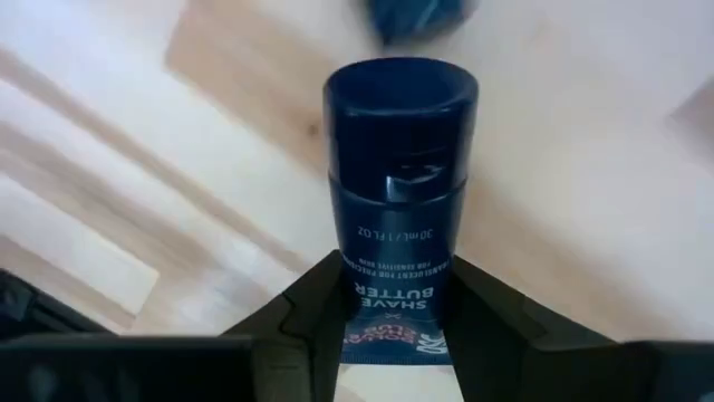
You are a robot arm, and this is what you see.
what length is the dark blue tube 0.073 m
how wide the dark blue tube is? 0.027 m
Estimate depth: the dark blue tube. 0.064 m
